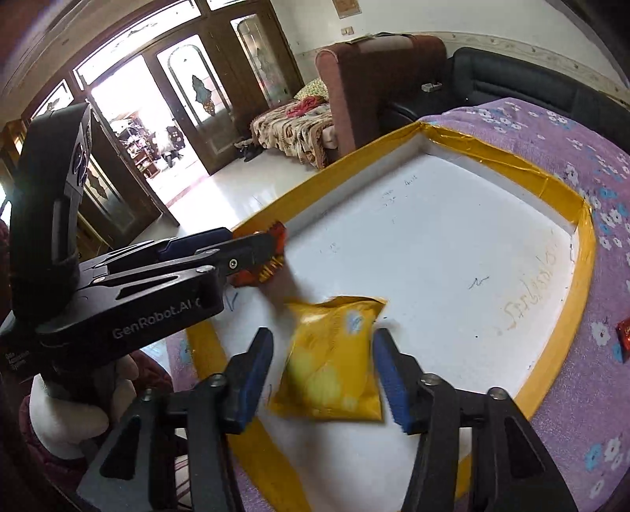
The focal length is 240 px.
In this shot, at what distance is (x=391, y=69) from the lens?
94.7 centimetres

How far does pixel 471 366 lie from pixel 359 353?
0.07 metres

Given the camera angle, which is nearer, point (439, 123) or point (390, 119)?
point (439, 123)

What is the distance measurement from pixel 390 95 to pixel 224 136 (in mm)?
2175

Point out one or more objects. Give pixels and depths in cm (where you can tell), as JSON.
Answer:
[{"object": "blurred yellow packet", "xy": [333, 362], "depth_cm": 12.1}, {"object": "yellow-rimmed tray", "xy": [567, 315]}]

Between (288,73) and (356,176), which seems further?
(288,73)

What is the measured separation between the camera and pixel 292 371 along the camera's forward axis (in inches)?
5.14

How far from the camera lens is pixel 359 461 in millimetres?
105

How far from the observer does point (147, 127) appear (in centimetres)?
210.8

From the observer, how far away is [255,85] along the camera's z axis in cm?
222.5

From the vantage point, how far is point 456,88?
0.97m

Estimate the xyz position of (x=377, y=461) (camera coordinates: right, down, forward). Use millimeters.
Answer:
(31, 107, 102)

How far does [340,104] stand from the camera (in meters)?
1.07

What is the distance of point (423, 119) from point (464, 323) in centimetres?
33.1

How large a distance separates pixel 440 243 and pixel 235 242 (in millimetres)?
153

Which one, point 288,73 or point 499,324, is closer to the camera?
point 499,324

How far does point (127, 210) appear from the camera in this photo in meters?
2.14

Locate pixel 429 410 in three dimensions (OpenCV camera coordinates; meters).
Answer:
(0.034, 0.043, 0.061)
